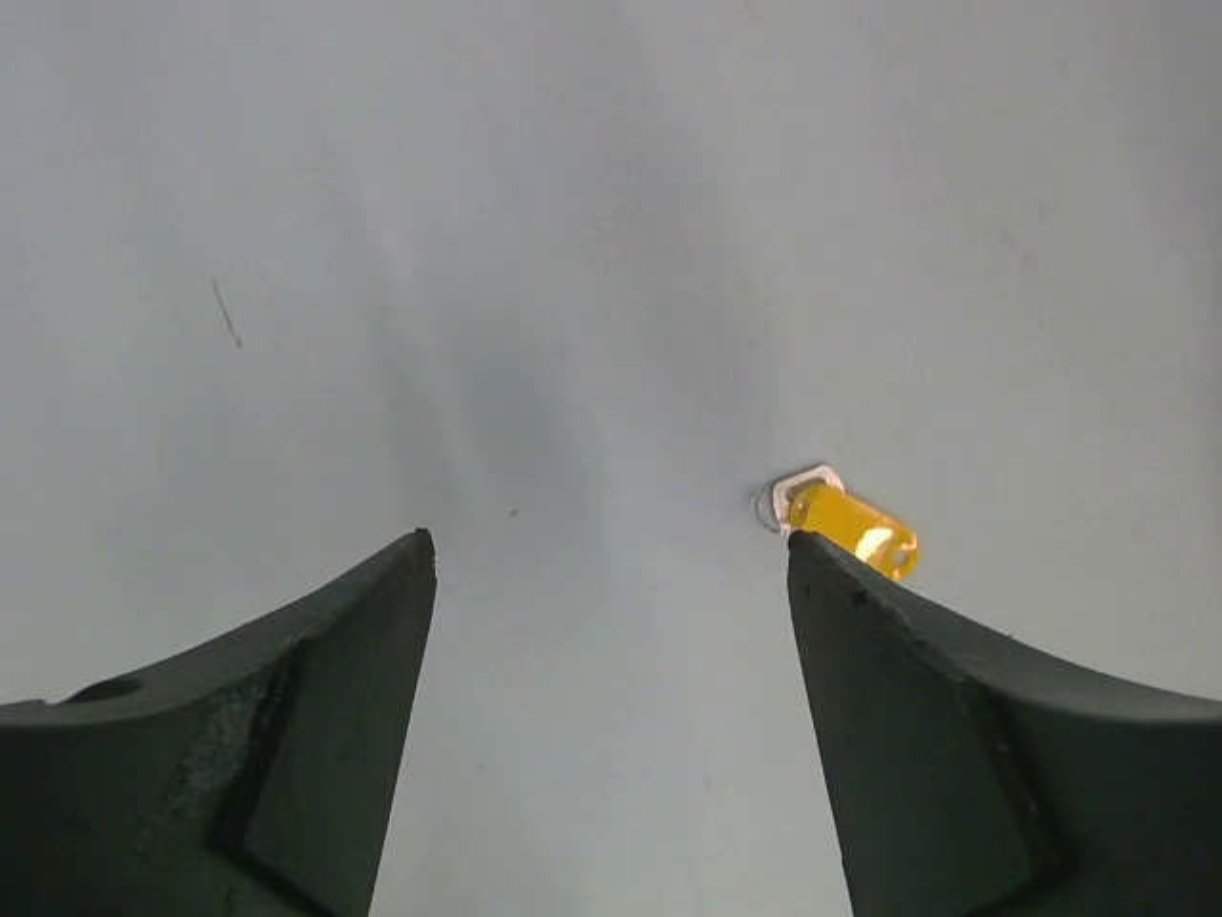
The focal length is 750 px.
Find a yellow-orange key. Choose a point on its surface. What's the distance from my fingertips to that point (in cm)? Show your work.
Where the fingertips would meet: pixel (608, 553), depth ≈ 14.9 cm
Yellow-orange key: pixel (829, 511), depth ≈ 25.0 cm
Ahead = object depth - fingertip depth = 25.0 - 14.9 = 10.1 cm
Right of the fingertips ≈ 7.3 cm
Down from the fingertips ≈ -0.2 cm
Straight-line distance = √(ahead² + right² + down²) = √(10.1² + 7.3² + (-0.2)²) = 12.5 cm
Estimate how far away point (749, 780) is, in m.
0.266
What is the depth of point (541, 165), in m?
0.242
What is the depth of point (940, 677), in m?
0.082
